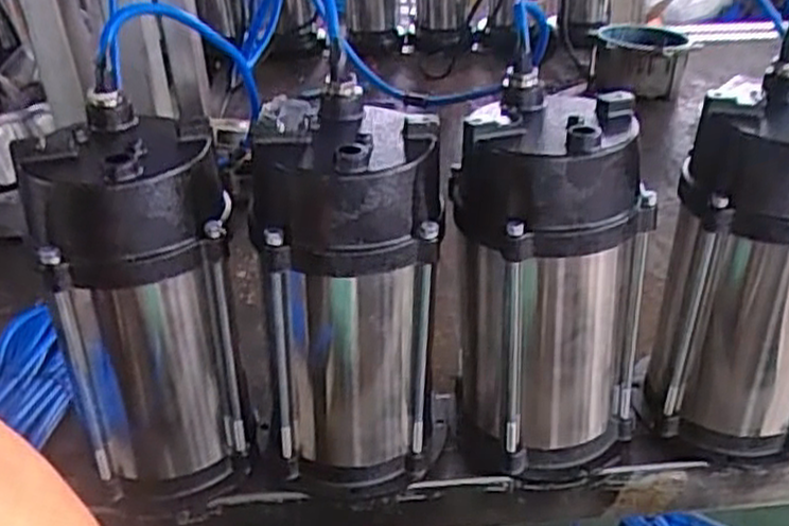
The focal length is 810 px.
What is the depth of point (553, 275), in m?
0.504
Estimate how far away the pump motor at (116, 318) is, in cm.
54.1
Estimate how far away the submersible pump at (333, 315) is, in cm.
54.8
